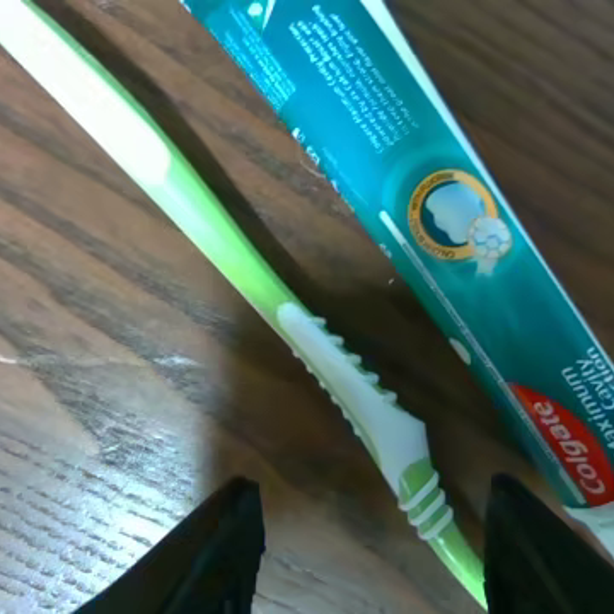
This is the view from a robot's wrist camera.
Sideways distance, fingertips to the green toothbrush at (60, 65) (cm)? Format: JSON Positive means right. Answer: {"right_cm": -5.2}
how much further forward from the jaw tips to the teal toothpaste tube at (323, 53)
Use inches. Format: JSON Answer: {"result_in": 1.5}
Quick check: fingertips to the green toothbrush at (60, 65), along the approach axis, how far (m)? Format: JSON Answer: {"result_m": 0.036}
